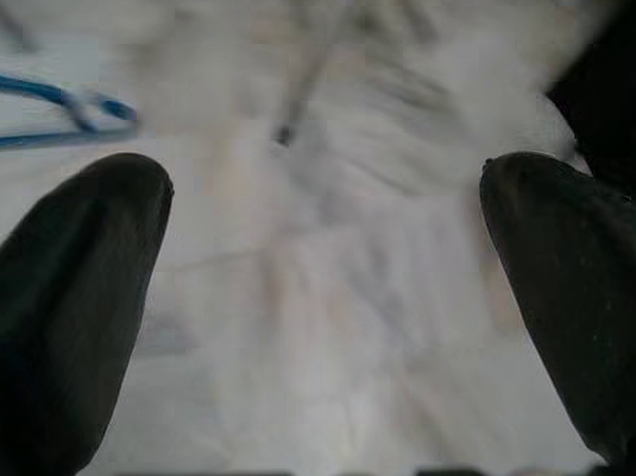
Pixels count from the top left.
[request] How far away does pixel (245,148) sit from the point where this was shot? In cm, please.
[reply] around 91.8 cm
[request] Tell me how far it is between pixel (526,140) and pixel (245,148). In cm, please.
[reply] around 59.0 cm
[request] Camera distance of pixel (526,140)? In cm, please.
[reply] around 101.9 cm
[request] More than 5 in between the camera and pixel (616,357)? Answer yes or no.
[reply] no
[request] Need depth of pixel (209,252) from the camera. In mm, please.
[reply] around 833 mm
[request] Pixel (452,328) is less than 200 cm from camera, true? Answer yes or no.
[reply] yes
